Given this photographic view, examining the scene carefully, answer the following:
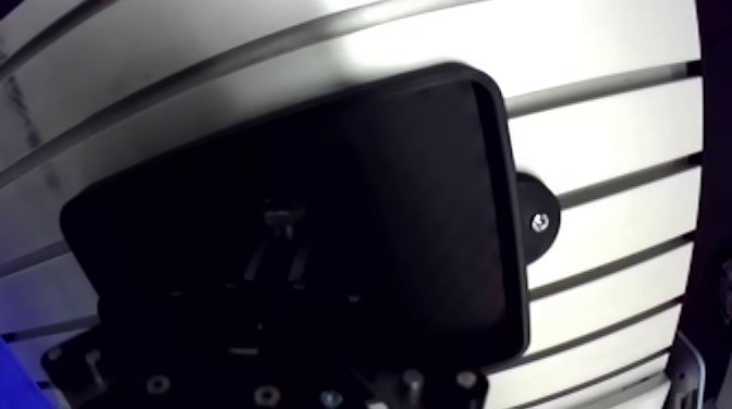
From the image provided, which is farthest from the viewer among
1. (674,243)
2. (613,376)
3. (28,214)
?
(613,376)

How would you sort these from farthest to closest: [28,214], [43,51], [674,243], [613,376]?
[613,376]
[674,243]
[28,214]
[43,51]

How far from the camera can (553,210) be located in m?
0.169

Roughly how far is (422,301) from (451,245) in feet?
0.107

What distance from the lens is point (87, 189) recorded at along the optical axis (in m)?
0.160

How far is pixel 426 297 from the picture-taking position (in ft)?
0.633

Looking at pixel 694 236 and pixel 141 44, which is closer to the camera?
pixel 141 44

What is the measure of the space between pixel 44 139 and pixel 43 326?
5.64 inches

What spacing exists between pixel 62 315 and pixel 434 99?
0.246m

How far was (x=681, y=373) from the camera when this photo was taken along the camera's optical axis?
0.244 metres

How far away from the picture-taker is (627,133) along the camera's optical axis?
6.45 inches

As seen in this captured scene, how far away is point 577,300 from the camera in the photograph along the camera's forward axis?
0.677 ft

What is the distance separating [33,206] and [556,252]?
0.275 m

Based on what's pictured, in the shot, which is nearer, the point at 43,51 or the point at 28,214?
the point at 43,51

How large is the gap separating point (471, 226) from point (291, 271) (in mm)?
79

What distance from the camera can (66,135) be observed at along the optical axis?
0.163 meters

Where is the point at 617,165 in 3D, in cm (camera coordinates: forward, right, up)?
(17.1, 12.1, 2.4)

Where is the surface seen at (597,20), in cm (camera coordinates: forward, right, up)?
(14.2, 10.0, 8.3)

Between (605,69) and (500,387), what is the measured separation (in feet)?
0.631

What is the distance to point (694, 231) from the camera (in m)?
0.194

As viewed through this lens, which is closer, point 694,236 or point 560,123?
point 560,123

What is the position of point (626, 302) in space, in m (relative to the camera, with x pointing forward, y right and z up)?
(0.209, 0.158, -0.052)

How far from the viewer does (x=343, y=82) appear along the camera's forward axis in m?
0.155
